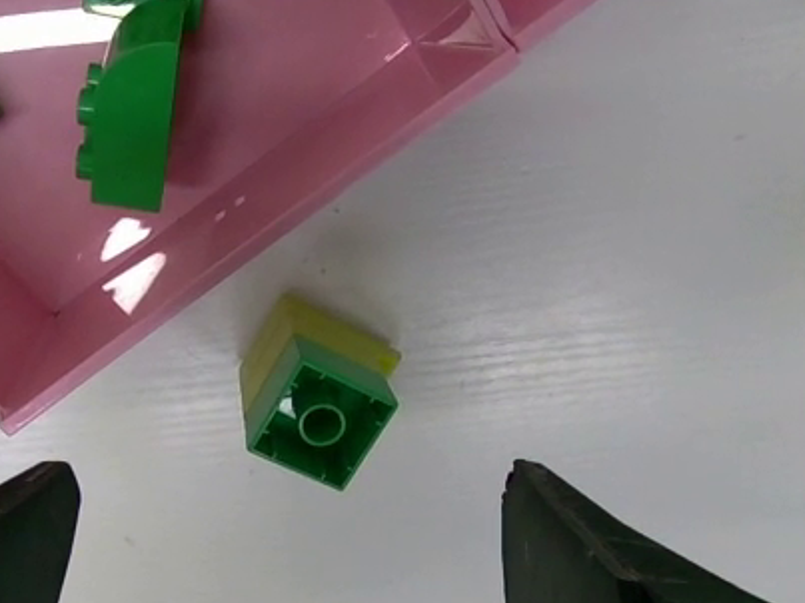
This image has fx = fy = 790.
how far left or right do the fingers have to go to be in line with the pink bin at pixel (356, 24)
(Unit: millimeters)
right: 24 millimetres
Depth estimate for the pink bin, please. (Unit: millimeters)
228 millimetres
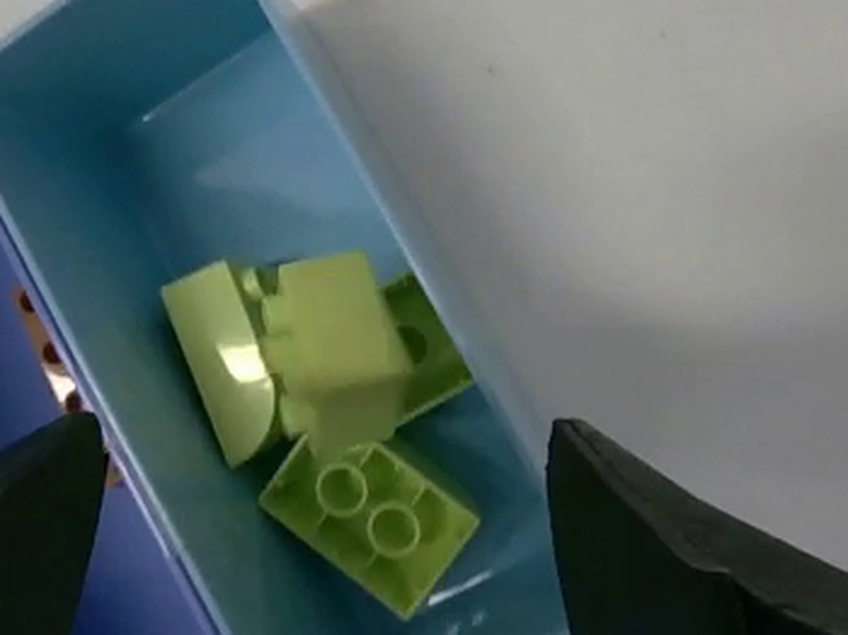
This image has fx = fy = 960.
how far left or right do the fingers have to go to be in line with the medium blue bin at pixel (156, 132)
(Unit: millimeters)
left: 53 millimetres
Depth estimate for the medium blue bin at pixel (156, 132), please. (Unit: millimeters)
271 millimetres
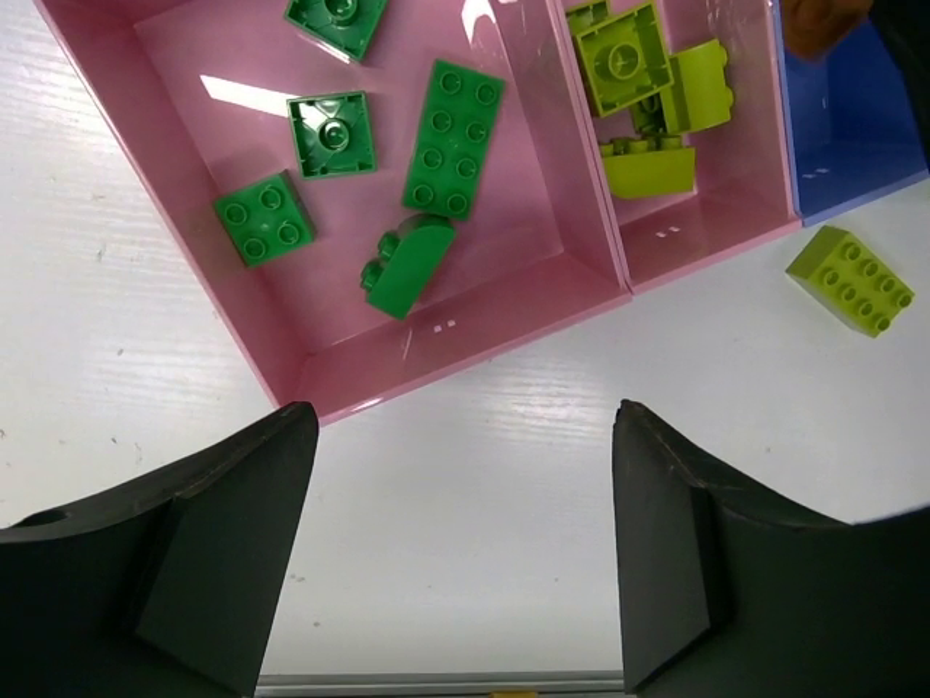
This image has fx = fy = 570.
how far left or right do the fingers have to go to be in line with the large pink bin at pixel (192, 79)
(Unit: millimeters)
left: 110 millimetres
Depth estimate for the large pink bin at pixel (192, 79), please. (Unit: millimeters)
237 millimetres
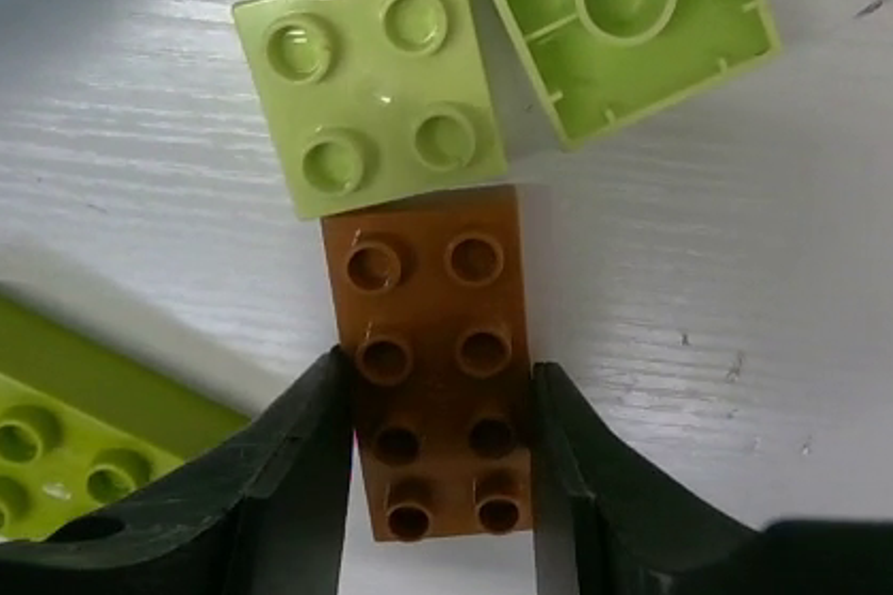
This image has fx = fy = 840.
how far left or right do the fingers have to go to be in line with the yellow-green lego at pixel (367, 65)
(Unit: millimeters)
left: 9 millimetres
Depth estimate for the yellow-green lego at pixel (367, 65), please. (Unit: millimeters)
113 millimetres
